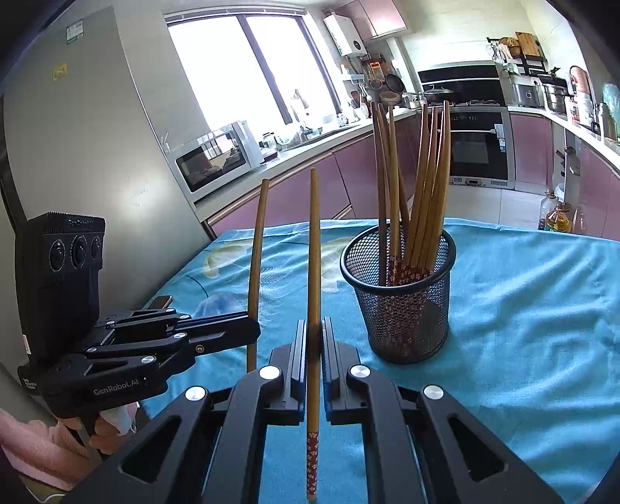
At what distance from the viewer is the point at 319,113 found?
160.9 cm

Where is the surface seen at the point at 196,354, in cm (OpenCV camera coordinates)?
(-6.5, 4.9, 11.8)

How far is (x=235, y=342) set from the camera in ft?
0.443

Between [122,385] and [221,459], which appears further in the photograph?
[122,385]

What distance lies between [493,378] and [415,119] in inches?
92.81

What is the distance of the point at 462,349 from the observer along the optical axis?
0.176 metres

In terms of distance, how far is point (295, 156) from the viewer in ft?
3.161

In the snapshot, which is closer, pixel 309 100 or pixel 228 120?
pixel 228 120

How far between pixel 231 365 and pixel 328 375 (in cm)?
22.4

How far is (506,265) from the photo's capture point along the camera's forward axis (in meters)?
0.219

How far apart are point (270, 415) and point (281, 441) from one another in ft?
0.483

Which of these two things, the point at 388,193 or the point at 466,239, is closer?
the point at 388,193

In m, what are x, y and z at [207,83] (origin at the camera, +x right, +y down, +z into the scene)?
(-0.698, -1.239, 1.114)

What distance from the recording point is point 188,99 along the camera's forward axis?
100.1 centimetres

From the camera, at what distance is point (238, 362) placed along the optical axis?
264 mm

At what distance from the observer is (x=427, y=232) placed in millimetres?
171

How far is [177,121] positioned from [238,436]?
1.484 metres

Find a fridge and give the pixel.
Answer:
[89,154]
